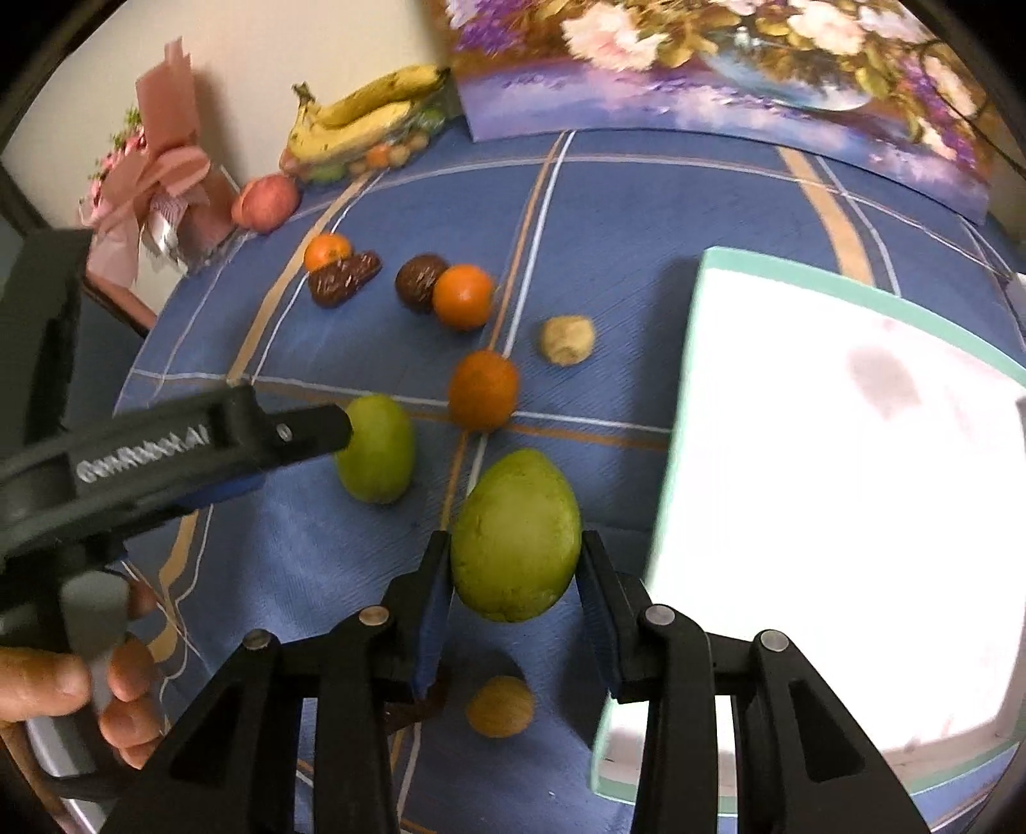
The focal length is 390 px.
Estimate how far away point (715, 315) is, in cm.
17.1
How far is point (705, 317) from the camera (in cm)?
17.2
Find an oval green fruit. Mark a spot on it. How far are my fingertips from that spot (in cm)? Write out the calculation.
Where the fingertips would meet: pixel (514, 548), depth ≈ 12.9 cm
Oval green fruit: pixel (518, 525), depth ≈ 9.7 cm
Forward = object depth − fingertip depth = 9.7 − 12.9 = -3.2 cm
Right of the fingertips ≈ 0.1 cm
Down from the fingertips ≈ -1.5 cm
Distance = √(forward² + right² + down²) = √((-3.2)² + 0.1² + (-1.5)²) = 3.5 cm
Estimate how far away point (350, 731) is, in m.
0.044
